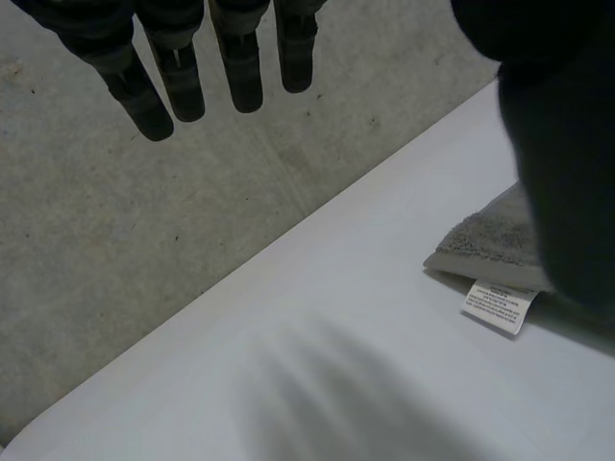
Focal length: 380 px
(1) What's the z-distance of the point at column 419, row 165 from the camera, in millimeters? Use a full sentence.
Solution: The point at column 419, row 165 lies at roughly 579 millimeters from the camera.
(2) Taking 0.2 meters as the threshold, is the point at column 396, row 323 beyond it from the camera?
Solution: Yes
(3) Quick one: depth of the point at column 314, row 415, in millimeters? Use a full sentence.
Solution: The distance from the camera to the point at column 314, row 415 is 236 millimeters.
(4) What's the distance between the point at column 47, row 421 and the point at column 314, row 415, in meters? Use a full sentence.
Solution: Taking depth into account, the point at column 47, row 421 and the point at column 314, row 415 are 0.477 meters apart.
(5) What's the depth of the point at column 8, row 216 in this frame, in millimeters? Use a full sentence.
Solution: The range from the camera to the point at column 8, row 216 is 514 millimeters.
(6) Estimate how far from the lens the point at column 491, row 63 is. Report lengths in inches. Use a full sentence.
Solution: From the lens, the point at column 491, row 63 is about 32.7 inches away.
